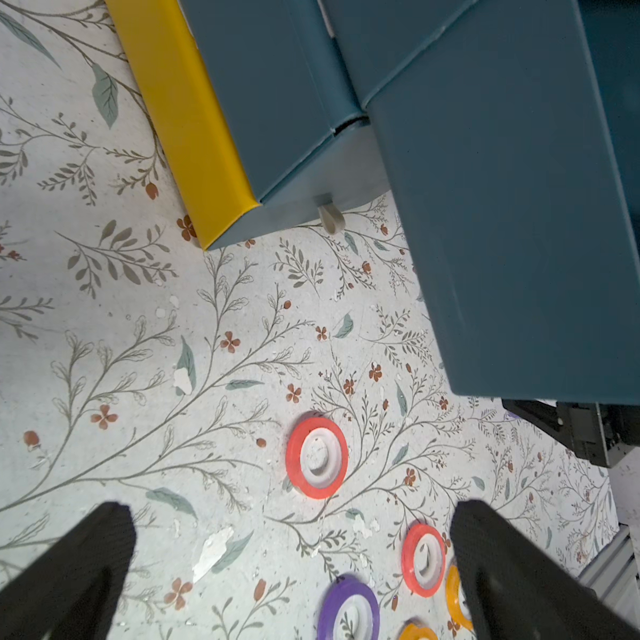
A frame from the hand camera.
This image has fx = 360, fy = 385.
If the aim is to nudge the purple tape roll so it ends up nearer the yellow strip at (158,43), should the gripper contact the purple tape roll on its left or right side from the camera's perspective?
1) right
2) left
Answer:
1
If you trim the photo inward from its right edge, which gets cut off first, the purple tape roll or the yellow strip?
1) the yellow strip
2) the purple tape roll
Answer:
2
